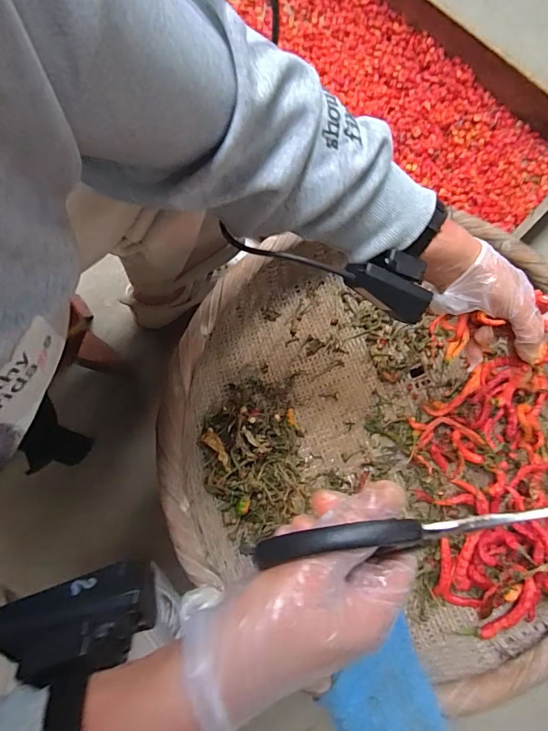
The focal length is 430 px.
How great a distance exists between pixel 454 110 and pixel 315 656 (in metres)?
0.834

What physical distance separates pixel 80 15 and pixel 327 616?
251 mm

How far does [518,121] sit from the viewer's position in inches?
27.46

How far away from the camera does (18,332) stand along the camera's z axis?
0.209 m

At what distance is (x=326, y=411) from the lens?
55.5 cm

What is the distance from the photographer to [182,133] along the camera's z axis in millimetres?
222

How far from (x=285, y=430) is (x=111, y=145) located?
380 mm

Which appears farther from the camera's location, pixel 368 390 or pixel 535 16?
pixel 535 16

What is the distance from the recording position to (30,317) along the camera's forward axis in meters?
0.215

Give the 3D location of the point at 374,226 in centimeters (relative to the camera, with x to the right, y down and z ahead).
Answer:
(7.7, -10.5, 31.0)

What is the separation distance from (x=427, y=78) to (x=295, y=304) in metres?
0.528

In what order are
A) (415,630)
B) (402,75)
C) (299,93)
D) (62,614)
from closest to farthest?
(62,614)
(299,93)
(415,630)
(402,75)

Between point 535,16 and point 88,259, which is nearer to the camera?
point 88,259

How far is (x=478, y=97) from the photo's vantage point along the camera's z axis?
2.318ft

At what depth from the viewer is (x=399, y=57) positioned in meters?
0.749

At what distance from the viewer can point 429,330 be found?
55.9 cm

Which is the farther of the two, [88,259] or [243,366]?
[243,366]

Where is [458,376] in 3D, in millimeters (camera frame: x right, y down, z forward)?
(252, 13, 549)

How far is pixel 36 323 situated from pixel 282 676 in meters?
0.194

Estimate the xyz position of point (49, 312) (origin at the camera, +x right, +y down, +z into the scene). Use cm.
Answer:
(-10.6, -2.6, 22.4)

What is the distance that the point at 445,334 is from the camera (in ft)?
1.856

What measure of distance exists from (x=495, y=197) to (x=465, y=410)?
390 mm

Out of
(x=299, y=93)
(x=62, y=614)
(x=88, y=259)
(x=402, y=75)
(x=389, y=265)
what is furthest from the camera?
(x=402, y=75)
